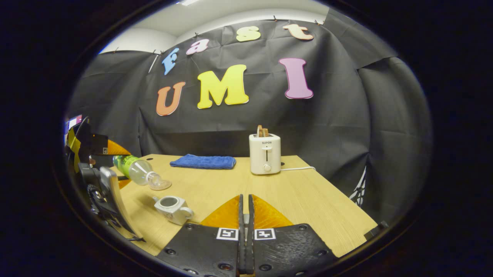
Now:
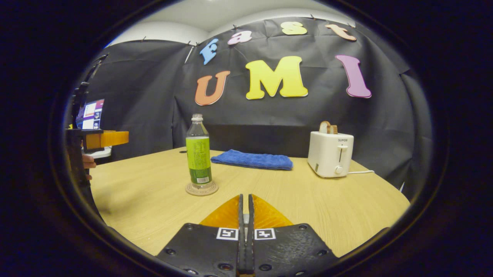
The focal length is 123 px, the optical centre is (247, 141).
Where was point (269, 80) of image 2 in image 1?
[216, 90]
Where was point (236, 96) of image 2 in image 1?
[189, 106]
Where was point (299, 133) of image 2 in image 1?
[244, 136]
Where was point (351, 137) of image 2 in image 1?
[277, 138]
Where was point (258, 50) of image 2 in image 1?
[210, 61]
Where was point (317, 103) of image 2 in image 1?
[257, 108]
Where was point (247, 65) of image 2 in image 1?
[199, 76]
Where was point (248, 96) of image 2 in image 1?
[199, 106]
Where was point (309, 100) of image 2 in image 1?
[249, 106]
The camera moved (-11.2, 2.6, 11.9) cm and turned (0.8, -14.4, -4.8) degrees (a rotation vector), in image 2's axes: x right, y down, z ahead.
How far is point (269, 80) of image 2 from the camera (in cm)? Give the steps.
Same point in image 1: (216, 90)
Lens distortion: too large to triangulate
Estimated depth ≈ 60.5 cm
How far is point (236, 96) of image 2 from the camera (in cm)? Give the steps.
Same point in image 1: (189, 106)
Lens distortion: too large to triangulate
Estimated depth ≈ 70.4 cm
